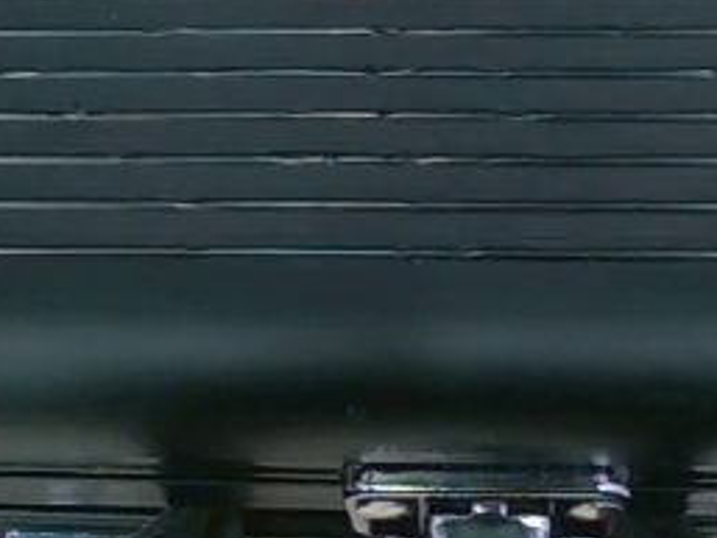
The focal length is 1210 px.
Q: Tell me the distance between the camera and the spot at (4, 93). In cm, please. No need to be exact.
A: 14 cm
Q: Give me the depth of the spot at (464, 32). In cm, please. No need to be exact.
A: 14 cm
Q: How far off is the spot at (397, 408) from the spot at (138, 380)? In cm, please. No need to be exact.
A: 3 cm
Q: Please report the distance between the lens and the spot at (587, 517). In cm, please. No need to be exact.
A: 13 cm
